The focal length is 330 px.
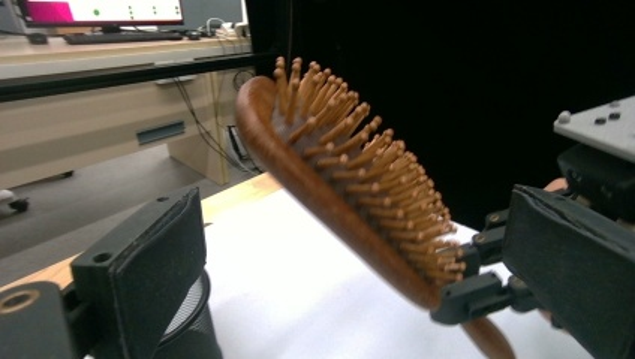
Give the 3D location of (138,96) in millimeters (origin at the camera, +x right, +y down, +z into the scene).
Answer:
(-724, -335, 1299)

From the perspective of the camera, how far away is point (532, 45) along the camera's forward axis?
3.112 ft

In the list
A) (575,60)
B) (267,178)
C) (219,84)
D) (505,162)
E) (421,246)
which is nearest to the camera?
(421,246)

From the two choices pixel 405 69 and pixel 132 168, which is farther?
pixel 132 168

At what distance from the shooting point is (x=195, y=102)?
58.63 inches

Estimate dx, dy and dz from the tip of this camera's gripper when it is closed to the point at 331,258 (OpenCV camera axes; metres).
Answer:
(0.007, 0.093, 0.301)

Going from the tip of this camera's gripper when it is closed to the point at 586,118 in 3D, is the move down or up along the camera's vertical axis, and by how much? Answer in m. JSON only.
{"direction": "up", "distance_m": 0.039}

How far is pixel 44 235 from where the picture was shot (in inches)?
54.13

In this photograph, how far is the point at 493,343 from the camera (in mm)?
188

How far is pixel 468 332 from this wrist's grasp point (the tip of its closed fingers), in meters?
0.138

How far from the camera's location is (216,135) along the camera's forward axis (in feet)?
5.373

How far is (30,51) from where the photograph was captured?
107.3 centimetres

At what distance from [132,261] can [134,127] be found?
148.9cm

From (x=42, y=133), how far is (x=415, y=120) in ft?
4.462

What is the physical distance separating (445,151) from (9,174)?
155.1cm

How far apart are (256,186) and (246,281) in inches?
10.03

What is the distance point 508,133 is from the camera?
108.5 centimetres

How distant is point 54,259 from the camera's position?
4.111ft

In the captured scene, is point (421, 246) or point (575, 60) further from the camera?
point (575, 60)

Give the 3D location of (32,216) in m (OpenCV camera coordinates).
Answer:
(-1.321, 0.170, 1.487)

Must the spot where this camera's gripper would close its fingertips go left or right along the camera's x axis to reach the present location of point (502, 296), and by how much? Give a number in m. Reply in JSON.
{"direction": "right", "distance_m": 0.088}

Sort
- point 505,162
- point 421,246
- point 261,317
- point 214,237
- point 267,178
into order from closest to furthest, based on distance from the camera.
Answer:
point 421,246 → point 261,317 → point 214,237 → point 267,178 → point 505,162

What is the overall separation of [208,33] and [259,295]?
4.965 ft

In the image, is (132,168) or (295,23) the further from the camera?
(132,168)

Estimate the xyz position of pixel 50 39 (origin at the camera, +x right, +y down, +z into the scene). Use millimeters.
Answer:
(-1067, -557, 1282)

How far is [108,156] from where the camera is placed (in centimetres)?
130.6
